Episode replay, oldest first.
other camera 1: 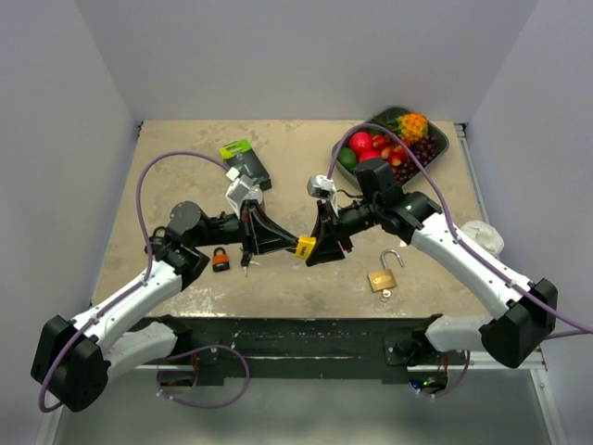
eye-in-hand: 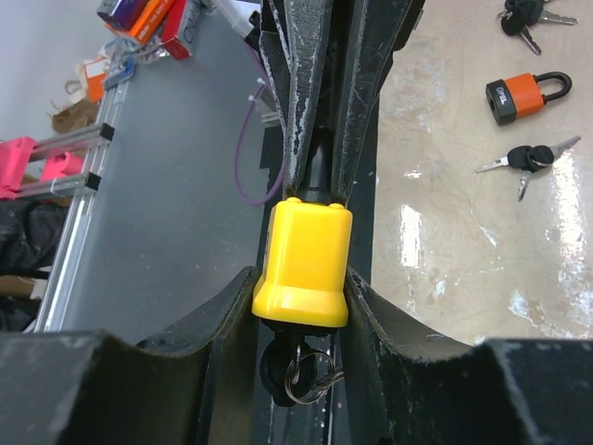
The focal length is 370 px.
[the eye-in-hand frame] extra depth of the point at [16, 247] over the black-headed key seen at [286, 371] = 64.9 cm
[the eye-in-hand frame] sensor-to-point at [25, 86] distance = 202.2 cm
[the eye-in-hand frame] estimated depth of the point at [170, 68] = 70.0 cm
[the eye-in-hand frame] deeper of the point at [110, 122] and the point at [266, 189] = the point at [110, 122]
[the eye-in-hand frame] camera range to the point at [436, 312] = 35.7 cm
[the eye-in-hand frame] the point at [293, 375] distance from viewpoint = 11.3 cm
